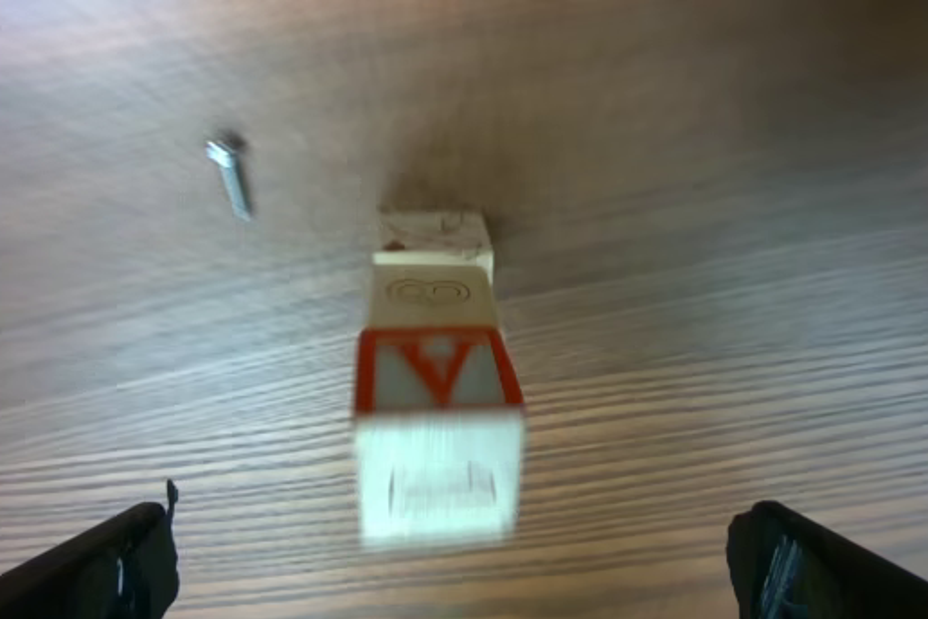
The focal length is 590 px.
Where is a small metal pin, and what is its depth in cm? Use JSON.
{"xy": [220, 146], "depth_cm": 15.6}
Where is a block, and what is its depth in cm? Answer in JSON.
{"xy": [423, 236], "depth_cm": 15.6}
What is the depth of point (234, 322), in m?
0.19
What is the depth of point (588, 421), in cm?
22.2
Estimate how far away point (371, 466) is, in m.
0.10
